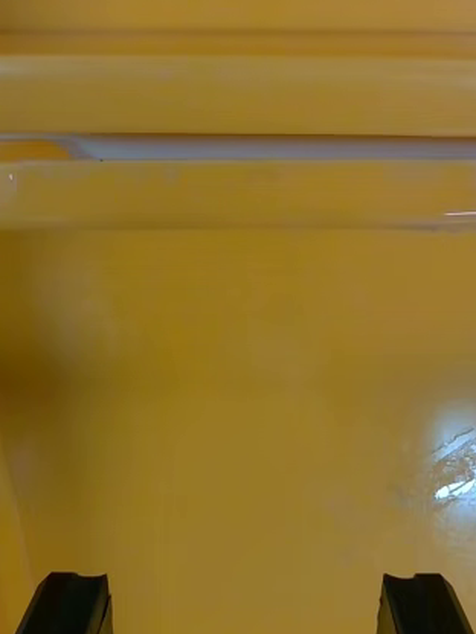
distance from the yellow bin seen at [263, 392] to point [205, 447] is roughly 33 mm
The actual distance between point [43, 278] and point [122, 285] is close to 27 mm.
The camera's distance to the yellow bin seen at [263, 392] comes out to 223 mm.
